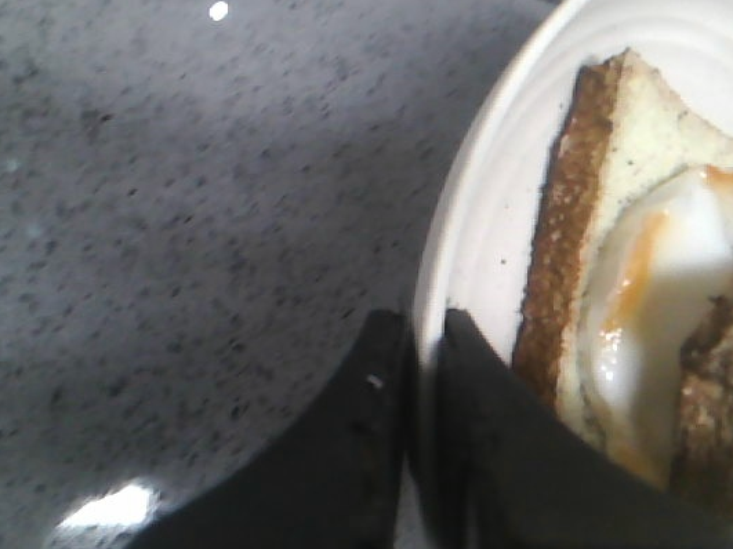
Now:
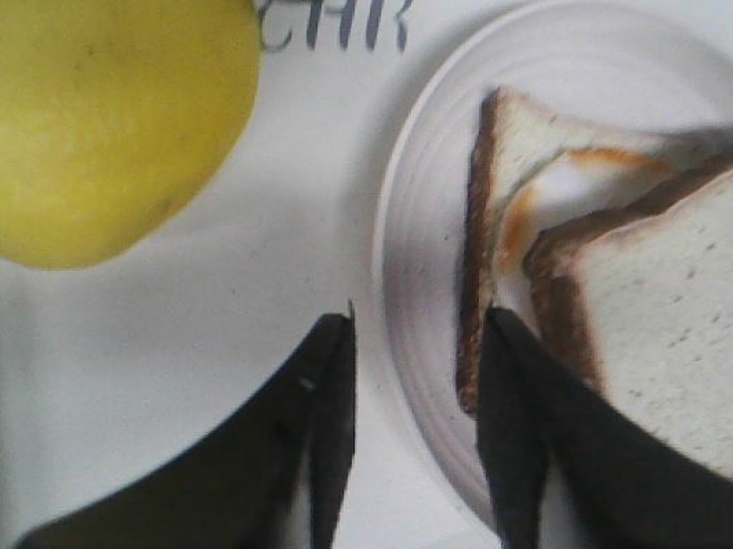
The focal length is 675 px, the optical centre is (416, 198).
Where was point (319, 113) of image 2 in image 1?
out of view
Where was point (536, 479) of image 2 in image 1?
on the gripper
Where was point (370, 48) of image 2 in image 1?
out of view
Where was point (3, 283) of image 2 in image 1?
out of view
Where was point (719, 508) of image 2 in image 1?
on the gripper
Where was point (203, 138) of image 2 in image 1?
out of view
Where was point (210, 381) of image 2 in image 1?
out of view
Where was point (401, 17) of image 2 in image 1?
out of view
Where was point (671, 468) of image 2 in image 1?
on the gripper
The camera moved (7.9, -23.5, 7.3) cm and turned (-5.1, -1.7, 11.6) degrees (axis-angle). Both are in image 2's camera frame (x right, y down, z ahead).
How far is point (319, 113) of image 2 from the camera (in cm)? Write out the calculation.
Same point in image 1: out of view, so can't triangulate
Estimated depth ≈ 21.6 cm
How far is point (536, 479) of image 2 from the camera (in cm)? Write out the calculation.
Same point in image 1: it moves with the camera, so can't triangulate
Estimated depth ≈ 8.1 cm
